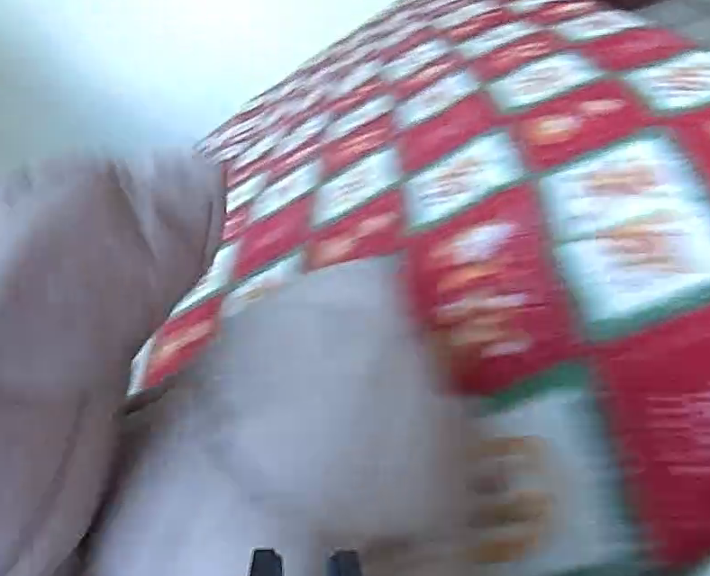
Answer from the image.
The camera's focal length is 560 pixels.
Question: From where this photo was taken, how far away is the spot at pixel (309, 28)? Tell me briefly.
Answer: Looks like 181.3 centimeters.

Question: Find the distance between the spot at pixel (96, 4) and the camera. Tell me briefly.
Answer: Roughly 184.6 centimeters.

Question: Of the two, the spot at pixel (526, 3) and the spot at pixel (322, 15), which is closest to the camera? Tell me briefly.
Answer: Should be the spot at pixel (526, 3).

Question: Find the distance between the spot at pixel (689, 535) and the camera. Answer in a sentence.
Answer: It's roughly 13.2 centimeters from the lens.

